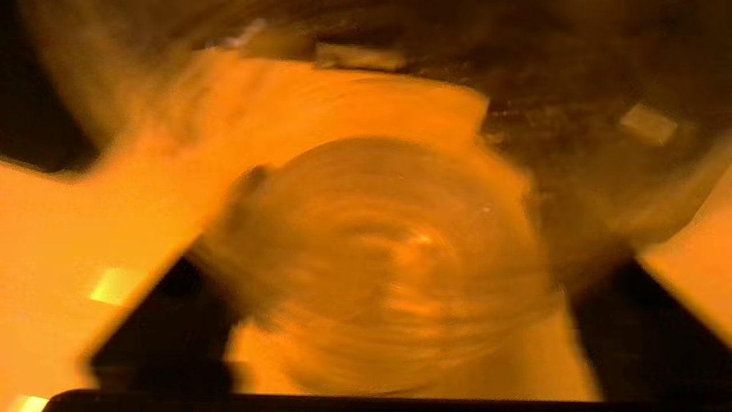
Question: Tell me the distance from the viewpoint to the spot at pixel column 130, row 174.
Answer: 17.1 cm.

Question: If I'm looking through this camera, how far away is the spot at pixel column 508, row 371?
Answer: 13.4 cm.

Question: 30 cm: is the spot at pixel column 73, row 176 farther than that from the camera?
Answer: No.

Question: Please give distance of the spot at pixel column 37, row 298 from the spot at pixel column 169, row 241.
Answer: 5.1 cm.

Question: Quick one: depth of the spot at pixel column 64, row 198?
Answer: 16.4 cm.

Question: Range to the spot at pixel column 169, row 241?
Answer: 15.8 cm.

